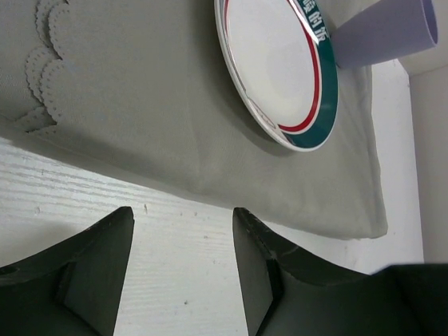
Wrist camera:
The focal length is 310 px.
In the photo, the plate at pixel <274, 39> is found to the right of the gripper.
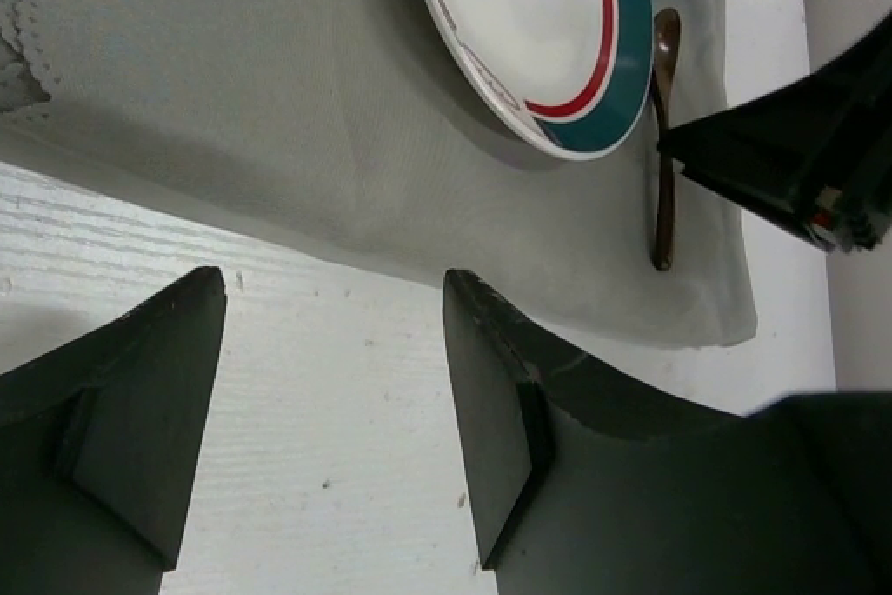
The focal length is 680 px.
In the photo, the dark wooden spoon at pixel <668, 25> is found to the right of the gripper.
